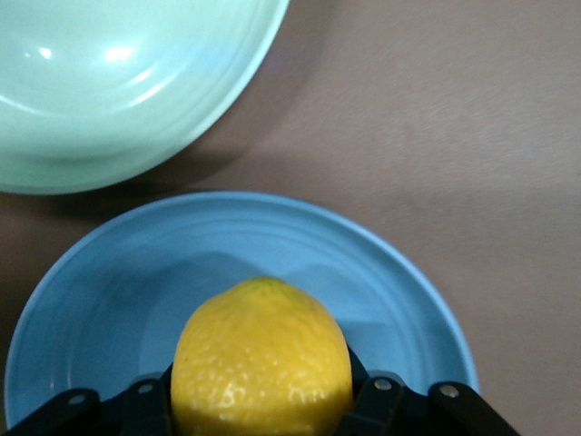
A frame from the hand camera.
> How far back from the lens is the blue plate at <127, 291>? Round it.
16 cm
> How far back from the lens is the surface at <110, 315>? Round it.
16 cm
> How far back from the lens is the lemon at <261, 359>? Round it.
11 cm
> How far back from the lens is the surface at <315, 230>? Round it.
15 cm
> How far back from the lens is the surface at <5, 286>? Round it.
17 cm
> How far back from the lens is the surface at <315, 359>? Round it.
11 cm
